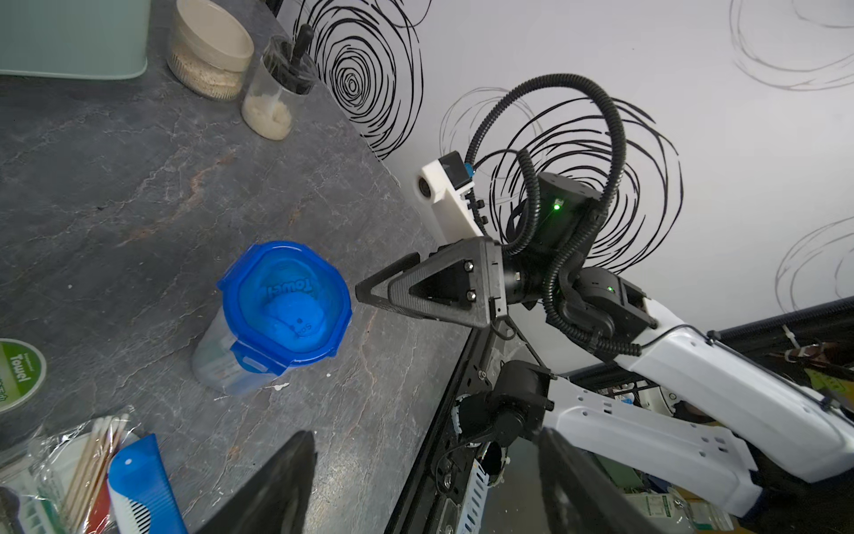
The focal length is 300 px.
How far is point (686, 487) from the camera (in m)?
0.32
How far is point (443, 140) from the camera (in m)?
0.60
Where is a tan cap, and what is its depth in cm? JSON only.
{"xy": [217, 38], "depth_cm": 35.1}
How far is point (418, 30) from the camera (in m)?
0.53
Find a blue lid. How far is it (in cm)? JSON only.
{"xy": [286, 295], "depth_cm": 20.4}
